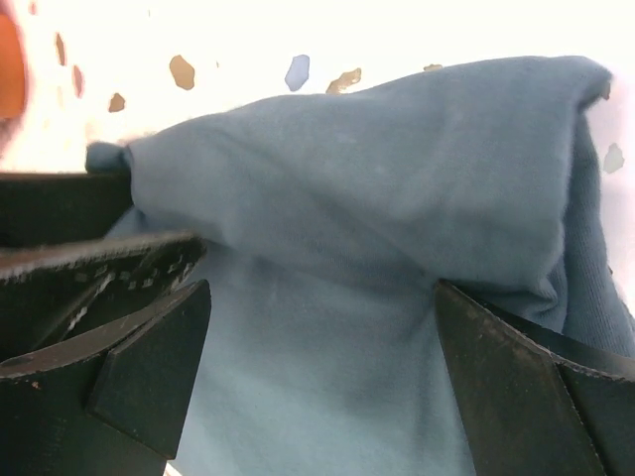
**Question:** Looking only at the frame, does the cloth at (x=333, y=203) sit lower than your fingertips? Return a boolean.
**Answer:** False

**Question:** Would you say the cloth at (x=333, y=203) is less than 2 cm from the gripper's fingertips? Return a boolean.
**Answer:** False

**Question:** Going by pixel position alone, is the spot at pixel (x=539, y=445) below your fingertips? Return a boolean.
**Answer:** True

